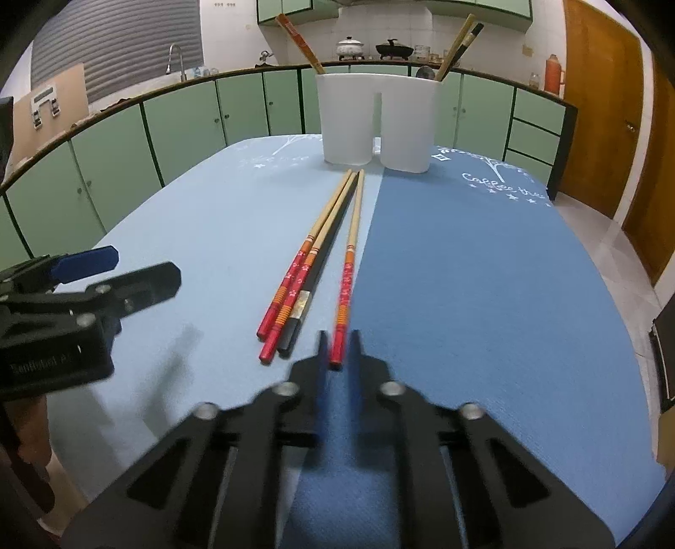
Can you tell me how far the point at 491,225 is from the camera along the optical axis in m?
0.211

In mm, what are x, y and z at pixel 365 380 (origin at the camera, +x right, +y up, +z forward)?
(10, -38, 89)

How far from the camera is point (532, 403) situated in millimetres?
94

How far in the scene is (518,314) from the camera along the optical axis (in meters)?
0.137

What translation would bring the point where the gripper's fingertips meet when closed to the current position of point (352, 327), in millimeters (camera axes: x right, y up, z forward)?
(6, 9, 8)

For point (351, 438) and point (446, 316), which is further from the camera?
point (446, 316)

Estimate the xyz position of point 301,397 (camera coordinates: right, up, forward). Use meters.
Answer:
(-0.012, -0.040, 0.078)

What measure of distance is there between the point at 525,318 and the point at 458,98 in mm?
1804

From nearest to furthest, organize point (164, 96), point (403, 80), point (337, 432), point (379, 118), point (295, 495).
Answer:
point (295, 495)
point (337, 432)
point (403, 80)
point (379, 118)
point (164, 96)

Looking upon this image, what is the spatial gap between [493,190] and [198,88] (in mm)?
1601

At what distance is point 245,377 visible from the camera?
11.6cm

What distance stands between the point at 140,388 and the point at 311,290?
12.2 cm

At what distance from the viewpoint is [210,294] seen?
0.157 meters

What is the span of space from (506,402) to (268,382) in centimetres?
12.0

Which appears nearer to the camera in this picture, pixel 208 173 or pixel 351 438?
pixel 351 438

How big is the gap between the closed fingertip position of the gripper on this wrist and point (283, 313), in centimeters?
3.7

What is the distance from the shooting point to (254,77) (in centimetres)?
134.2

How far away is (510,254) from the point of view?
0.181 metres

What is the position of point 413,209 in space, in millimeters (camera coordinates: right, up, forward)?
(70, 63, 230)

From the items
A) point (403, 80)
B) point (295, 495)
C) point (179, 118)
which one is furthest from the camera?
point (179, 118)

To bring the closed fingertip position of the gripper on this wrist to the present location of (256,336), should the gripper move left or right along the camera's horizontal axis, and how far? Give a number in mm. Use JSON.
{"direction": "left", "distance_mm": 46}

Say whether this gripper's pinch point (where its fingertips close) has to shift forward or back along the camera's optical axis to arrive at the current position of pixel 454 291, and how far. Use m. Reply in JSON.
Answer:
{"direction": "forward", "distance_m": 0.025}

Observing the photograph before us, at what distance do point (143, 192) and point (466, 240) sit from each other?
60.09 inches

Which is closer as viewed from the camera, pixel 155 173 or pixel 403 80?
pixel 403 80

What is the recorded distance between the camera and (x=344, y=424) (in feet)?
0.327

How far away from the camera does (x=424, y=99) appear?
230 millimetres

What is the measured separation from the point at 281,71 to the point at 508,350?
2230 mm
